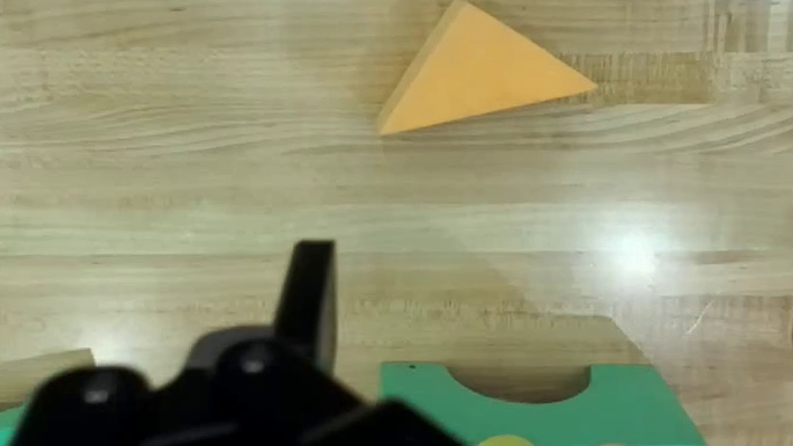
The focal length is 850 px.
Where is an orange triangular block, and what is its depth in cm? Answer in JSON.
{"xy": [483, 72], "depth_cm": 38.3}
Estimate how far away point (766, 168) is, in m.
0.447
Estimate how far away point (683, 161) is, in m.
0.443
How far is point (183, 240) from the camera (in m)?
0.437
